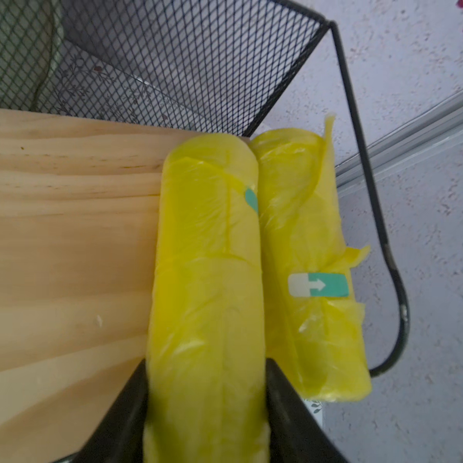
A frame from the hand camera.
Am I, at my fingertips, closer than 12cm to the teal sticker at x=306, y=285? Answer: Yes
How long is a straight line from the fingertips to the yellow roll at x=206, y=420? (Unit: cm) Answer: approx 2.2cm
